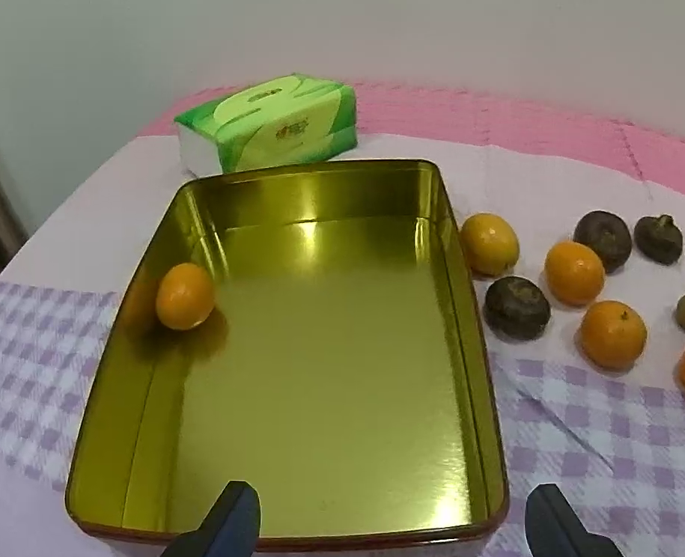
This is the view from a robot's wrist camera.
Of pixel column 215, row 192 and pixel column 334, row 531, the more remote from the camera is pixel column 215, row 192.
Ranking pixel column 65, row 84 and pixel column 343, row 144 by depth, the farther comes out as pixel column 65, row 84.
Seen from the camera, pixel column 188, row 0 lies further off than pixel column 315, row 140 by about 14 cm.
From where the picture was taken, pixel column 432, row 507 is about 18 cm away.
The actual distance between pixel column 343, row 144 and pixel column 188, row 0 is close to 36 cm.
